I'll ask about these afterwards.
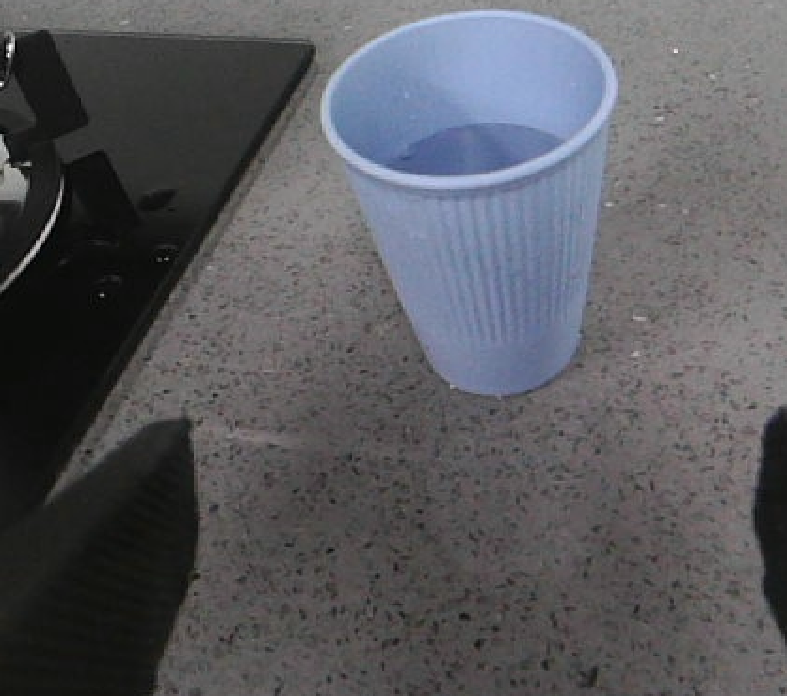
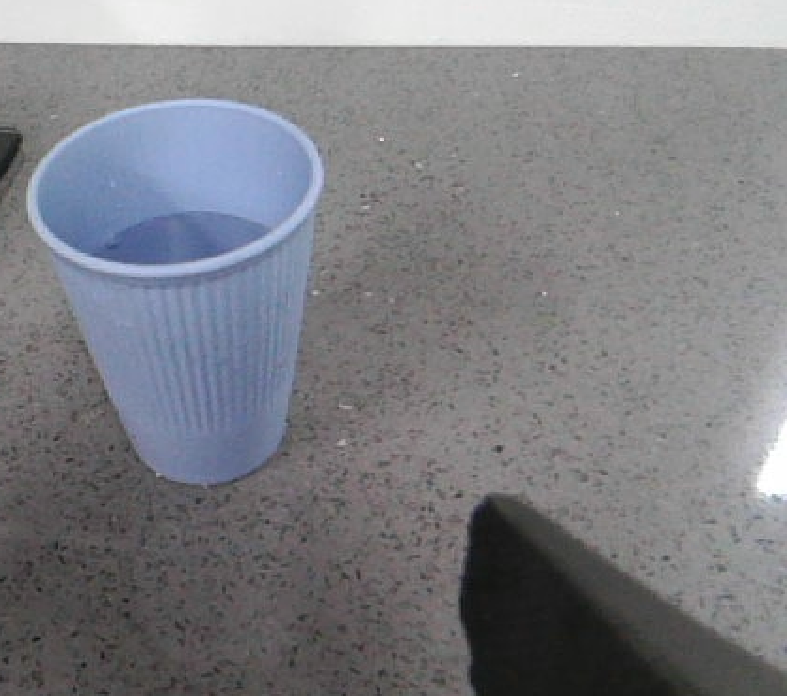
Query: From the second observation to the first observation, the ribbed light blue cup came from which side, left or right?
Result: Left.
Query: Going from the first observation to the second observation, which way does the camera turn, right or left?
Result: Right.
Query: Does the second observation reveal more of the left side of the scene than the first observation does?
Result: No.
